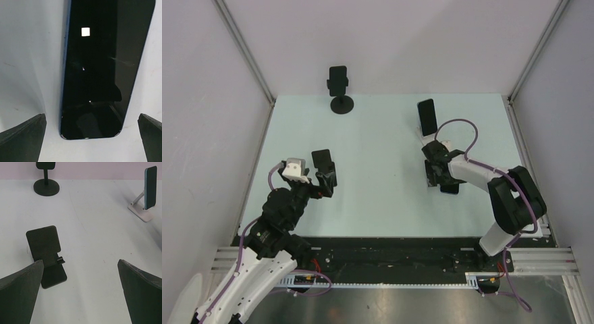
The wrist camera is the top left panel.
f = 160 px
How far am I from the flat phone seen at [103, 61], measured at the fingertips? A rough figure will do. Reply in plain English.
Distance from the fingertips to the flat phone seen at [103, 61]: 2 inches.
